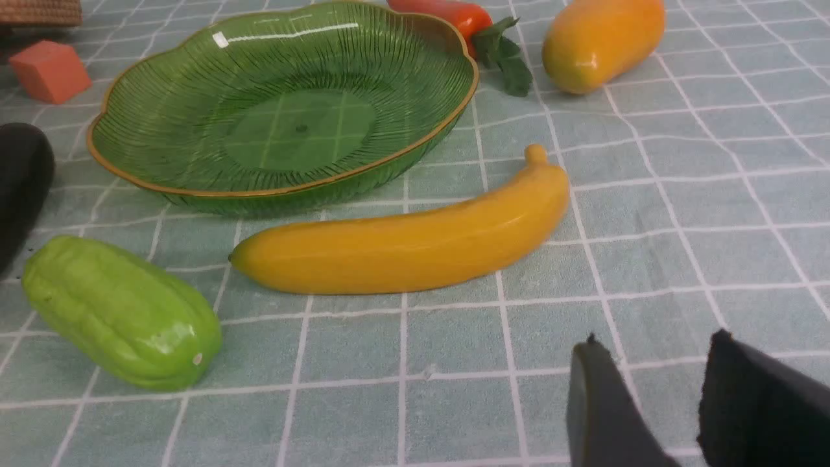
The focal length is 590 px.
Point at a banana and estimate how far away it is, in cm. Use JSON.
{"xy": [402, 250], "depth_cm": 27.3}
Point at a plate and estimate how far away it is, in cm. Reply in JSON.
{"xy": [279, 123], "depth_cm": 42.6}
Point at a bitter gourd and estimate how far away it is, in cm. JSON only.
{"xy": [123, 311], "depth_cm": 24.5}
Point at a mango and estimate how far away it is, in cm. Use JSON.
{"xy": [600, 39], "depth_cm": 38.7}
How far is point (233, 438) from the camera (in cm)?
24.4
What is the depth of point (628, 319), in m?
0.27
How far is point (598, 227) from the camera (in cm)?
31.6
